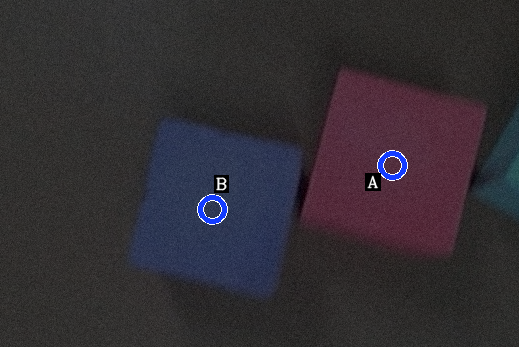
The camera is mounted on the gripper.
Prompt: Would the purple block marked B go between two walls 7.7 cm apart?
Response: Yes.

